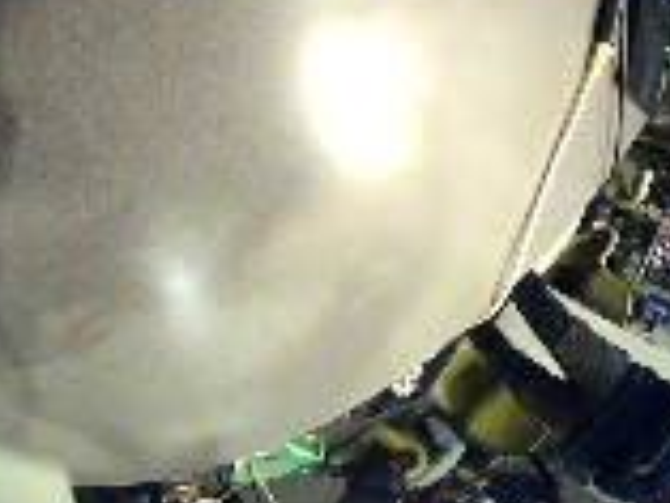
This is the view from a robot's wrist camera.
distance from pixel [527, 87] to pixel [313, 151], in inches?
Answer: approx 5.8 inches
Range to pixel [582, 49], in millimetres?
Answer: The camera is 176 millimetres from pixel [582, 49].
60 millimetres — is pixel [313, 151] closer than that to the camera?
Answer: no
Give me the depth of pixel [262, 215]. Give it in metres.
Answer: 0.122 metres, roughly.
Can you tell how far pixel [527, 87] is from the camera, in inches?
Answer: The camera is 6.3 inches from pixel [527, 87].
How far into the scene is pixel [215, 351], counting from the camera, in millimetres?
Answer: 155 millimetres or so.
